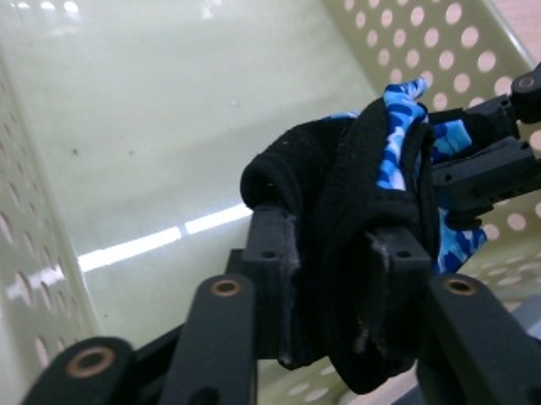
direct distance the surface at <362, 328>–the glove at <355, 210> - 28 mm
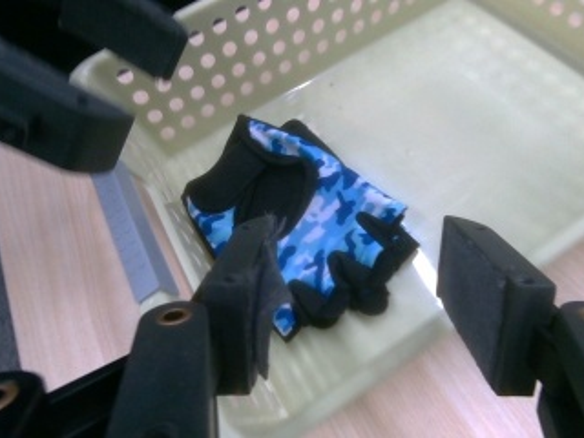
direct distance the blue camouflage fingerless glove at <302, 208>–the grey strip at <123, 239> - 88 mm
